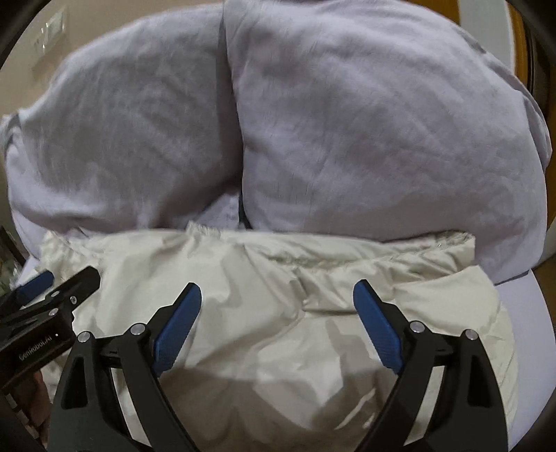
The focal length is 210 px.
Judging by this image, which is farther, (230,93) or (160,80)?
(230,93)

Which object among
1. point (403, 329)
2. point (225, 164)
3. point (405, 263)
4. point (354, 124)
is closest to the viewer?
point (403, 329)

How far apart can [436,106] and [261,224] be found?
199 millimetres

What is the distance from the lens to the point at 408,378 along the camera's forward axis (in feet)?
0.14

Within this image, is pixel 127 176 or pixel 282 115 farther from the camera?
pixel 127 176

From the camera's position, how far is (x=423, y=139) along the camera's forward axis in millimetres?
117

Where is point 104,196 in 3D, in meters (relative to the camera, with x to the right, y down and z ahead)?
(-0.194, -0.032, 0.181)

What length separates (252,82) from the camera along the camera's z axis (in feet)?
0.50

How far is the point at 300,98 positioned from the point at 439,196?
0.434 ft

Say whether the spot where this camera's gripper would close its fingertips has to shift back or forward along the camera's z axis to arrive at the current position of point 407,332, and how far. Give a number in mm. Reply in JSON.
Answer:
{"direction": "back", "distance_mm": 66}

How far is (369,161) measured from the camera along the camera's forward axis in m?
0.14

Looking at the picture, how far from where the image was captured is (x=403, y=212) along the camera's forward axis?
0.15 m

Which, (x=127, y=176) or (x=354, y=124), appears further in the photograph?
(x=127, y=176)

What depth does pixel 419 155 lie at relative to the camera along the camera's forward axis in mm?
124

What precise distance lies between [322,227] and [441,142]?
0.12 metres

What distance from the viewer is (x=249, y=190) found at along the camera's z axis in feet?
0.74

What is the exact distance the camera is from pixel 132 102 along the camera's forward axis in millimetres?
141

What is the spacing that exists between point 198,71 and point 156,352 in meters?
0.21

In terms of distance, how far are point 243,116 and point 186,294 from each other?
15.9 cm

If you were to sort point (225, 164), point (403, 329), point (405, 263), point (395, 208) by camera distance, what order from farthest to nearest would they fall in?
1. point (225, 164)
2. point (405, 263)
3. point (395, 208)
4. point (403, 329)

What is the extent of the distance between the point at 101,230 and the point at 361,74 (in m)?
0.31

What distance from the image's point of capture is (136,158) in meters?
0.17

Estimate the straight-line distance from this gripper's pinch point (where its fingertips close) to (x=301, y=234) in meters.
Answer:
0.08

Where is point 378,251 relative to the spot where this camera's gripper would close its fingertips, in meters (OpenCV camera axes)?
(0.091, -0.012, 0.050)

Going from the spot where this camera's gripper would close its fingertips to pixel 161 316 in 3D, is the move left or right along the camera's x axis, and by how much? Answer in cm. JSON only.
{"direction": "left", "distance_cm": 5.0}

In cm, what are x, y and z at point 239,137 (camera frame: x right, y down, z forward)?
(-4.0, -9.3, 21.2)

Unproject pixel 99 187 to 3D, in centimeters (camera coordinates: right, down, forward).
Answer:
(-19.7, -4.2, 17.4)
